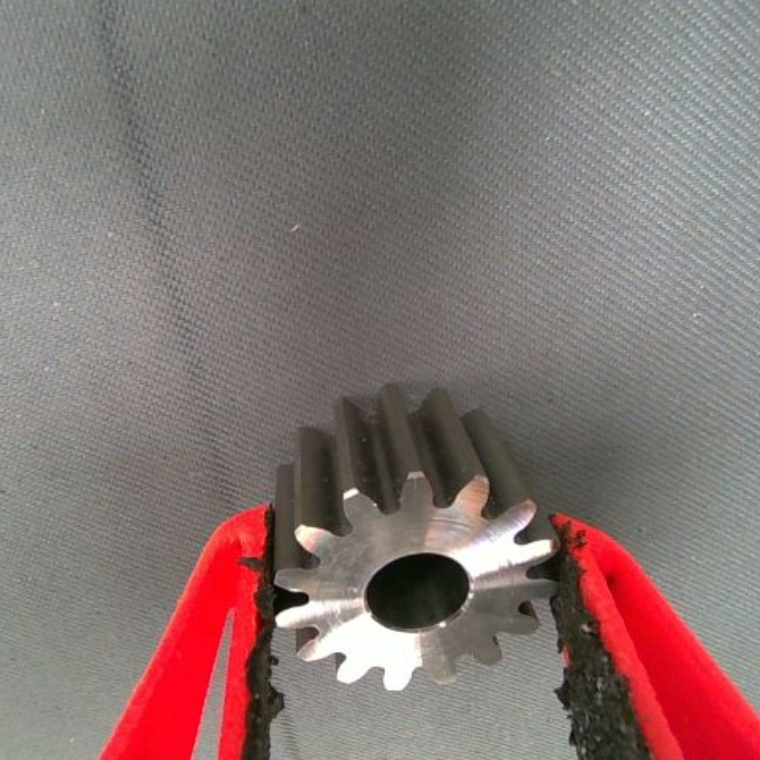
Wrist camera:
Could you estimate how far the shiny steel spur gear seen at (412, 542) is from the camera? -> about 8.0cm
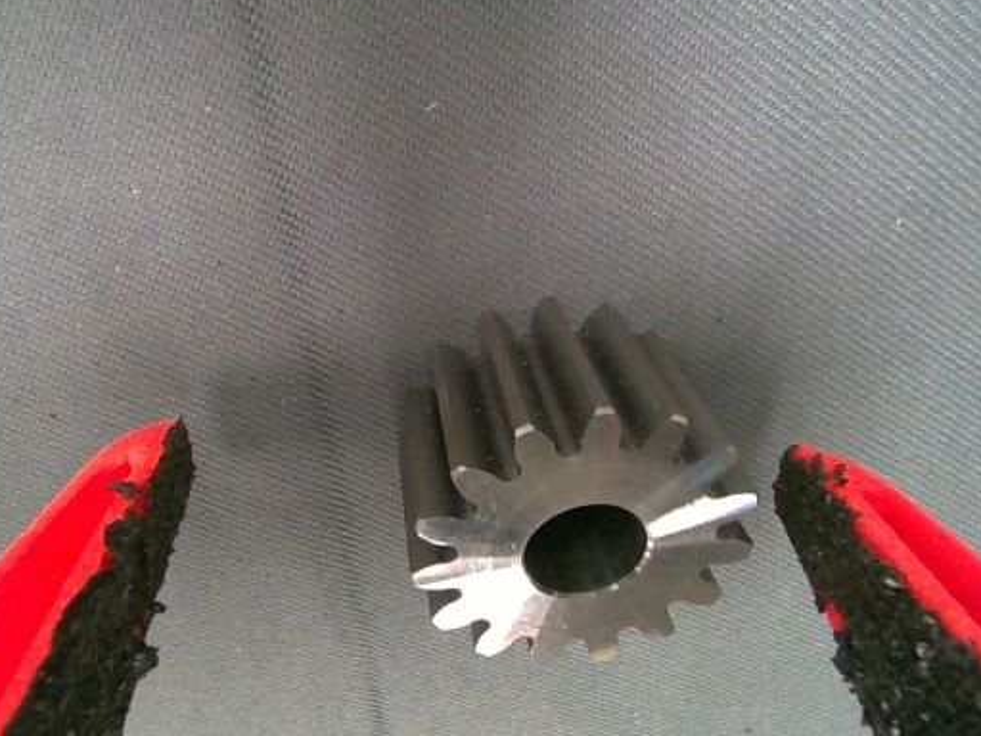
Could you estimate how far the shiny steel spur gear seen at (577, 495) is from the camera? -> about 8.0cm
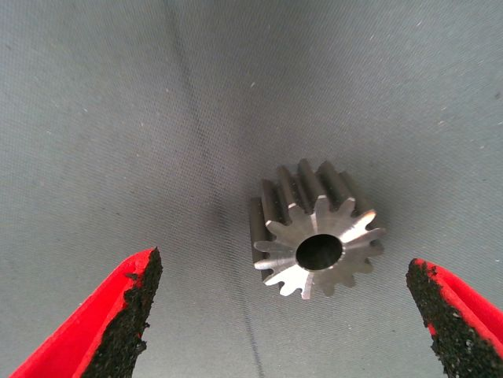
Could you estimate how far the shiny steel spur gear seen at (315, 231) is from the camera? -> about 9.0cm
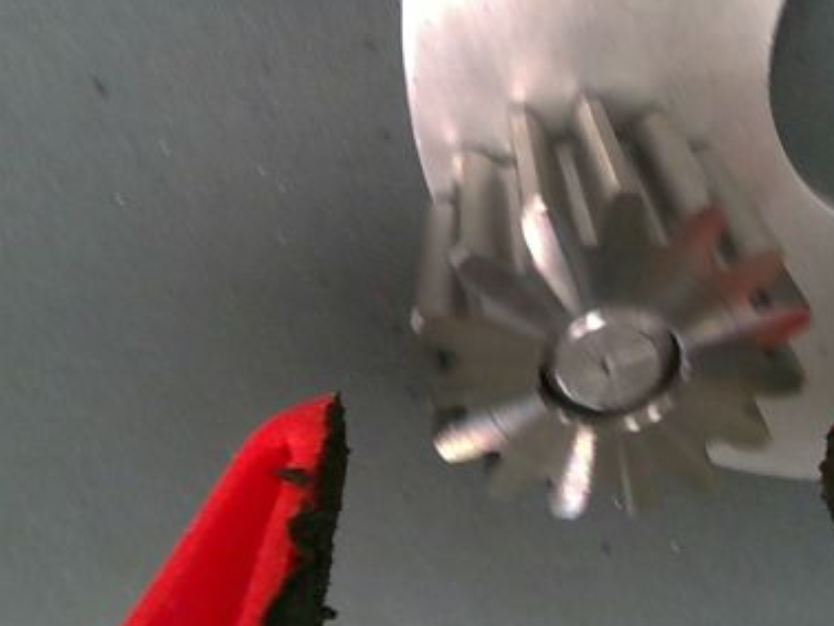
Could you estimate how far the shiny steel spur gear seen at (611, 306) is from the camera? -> about 9.1cm
